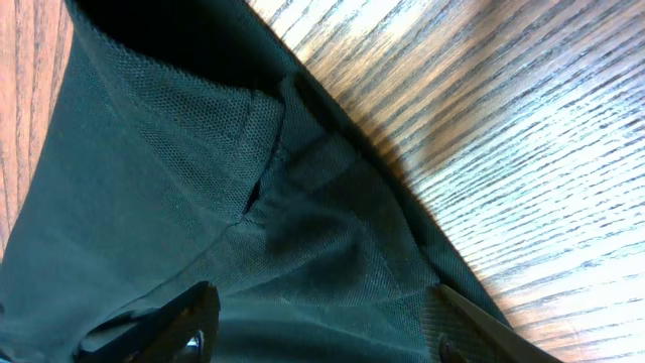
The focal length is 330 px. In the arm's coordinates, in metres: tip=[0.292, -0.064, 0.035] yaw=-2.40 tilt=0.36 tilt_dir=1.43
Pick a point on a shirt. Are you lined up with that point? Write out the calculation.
Shirt: pixel (202, 182)
Going straight down, the gripper lands at: (343, 226)
Gap right in the picture ≈ -0.054 m
Gap up in the picture ≈ 0.011 m
Picture right, in the arm's axes = (cos(yaw), sin(yaw)) = (cos(-2.40), sin(-2.40)) = (-0.737, -0.675)
Picture up, in the arm's axes = (-sin(yaw), cos(yaw)) = (0.675, -0.737)
Move = gap right * picture right + gap up * picture up = -0.054 * (-0.737, -0.675) + 0.011 * (0.675, -0.737) = (0.047, 0.028) m
Goal = tip + move = (0.292, -0.064) + (0.047, 0.028) = (0.339, -0.036) m
Length of the move = sqrt(0.047^2 + 0.028^2) = 0.055 m
Lined up (within 0.02 m)? 0.055 >= 0.02, so no
